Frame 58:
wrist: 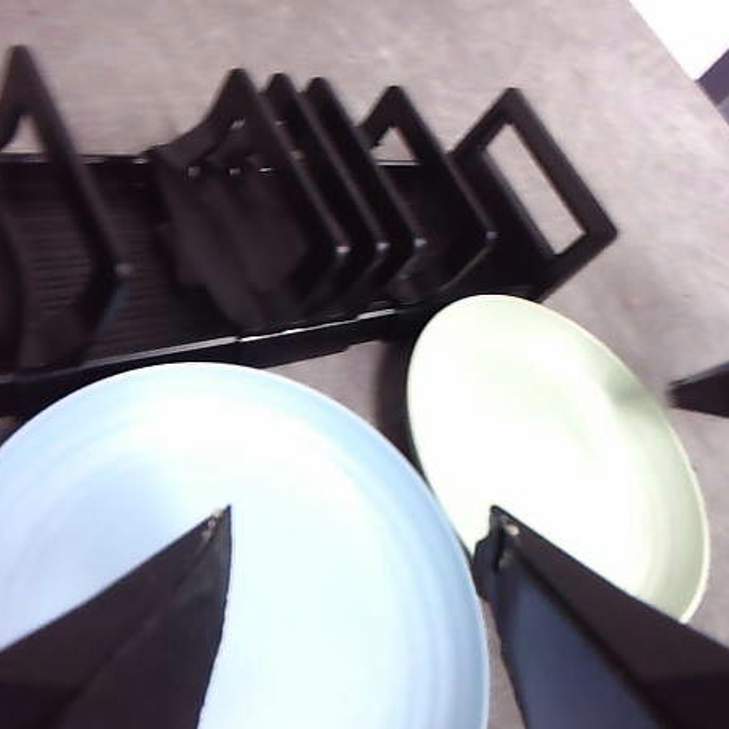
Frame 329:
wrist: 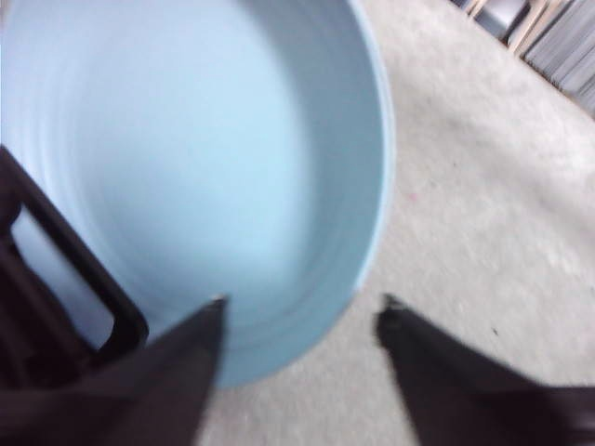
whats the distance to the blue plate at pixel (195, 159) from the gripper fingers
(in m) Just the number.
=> 0.110
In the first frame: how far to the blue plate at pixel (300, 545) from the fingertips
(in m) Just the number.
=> 0.191
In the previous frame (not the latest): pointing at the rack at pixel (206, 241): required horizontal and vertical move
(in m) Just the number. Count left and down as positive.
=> [+0.073, -0.015]
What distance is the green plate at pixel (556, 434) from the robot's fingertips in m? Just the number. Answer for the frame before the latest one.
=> 0.326
